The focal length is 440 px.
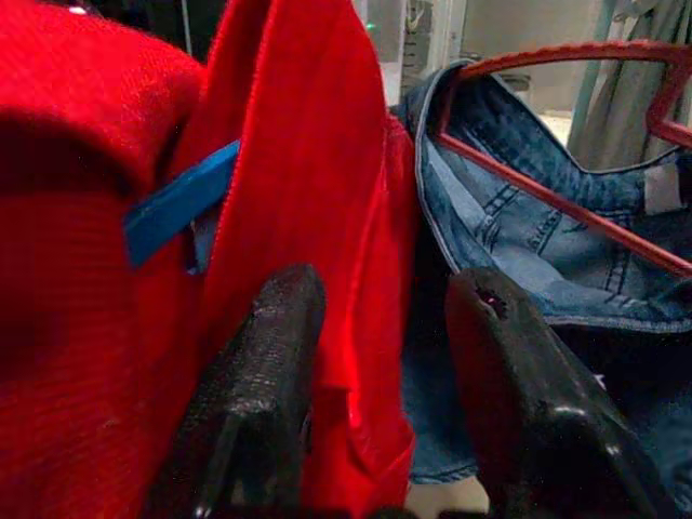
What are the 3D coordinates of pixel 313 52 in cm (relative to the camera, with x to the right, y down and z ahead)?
(-0.9, -5.0, 10.6)

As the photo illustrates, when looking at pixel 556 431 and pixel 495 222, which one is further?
pixel 495 222

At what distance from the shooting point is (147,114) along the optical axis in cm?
7.7

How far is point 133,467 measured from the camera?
0.073m

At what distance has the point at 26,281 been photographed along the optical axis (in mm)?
61

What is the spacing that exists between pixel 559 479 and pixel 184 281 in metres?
0.074

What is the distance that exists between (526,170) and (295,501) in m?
0.253

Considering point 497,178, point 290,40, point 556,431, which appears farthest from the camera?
point 497,178

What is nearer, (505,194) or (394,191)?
(394,191)

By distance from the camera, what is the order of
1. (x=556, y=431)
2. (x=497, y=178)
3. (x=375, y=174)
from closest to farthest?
1. (x=556, y=431)
2. (x=375, y=174)
3. (x=497, y=178)

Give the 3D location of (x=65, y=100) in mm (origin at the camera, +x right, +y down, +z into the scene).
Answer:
(-40, -23, 62)

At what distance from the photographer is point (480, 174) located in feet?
0.863

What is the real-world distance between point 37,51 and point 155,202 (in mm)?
28

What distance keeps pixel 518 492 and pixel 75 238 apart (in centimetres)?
7.4

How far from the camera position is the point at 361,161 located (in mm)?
138

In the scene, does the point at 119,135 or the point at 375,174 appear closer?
the point at 119,135

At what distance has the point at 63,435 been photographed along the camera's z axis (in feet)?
0.215

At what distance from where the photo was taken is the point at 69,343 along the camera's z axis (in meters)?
0.065

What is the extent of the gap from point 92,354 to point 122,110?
0.039 metres

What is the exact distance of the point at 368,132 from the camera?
0.137 metres

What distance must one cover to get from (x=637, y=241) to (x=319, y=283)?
201 millimetres

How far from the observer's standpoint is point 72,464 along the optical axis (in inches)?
2.64

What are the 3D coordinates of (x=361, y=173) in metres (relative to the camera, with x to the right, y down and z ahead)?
(0.003, -0.027, 0.140)
